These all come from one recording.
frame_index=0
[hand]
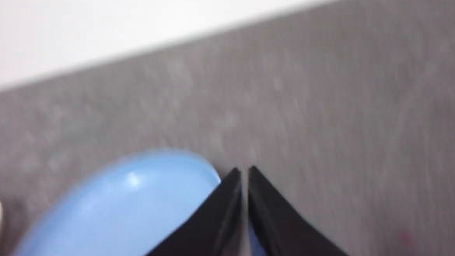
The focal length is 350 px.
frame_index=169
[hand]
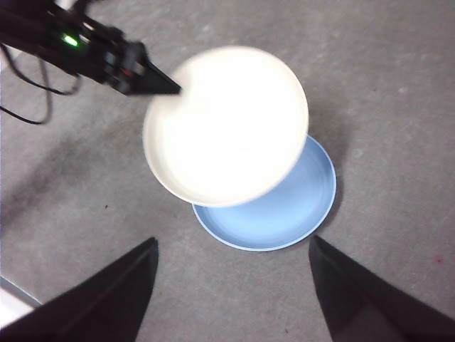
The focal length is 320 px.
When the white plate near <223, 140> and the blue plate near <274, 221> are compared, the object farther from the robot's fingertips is the blue plate.
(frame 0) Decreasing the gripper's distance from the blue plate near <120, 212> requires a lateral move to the left.
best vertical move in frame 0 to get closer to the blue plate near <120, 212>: down
